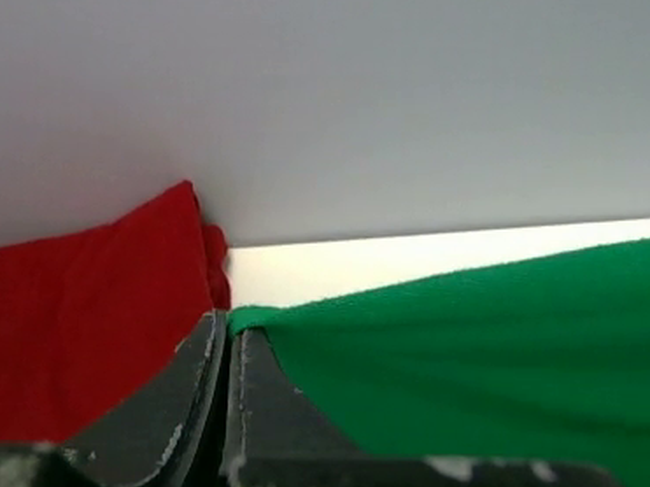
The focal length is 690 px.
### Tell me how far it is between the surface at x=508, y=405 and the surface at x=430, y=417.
16 millimeters

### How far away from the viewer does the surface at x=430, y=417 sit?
143 millimeters

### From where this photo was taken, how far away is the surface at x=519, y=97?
462 millimeters

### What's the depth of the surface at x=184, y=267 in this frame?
449 millimeters

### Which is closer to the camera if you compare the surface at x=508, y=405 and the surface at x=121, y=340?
The surface at x=508, y=405

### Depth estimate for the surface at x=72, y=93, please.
432 millimeters

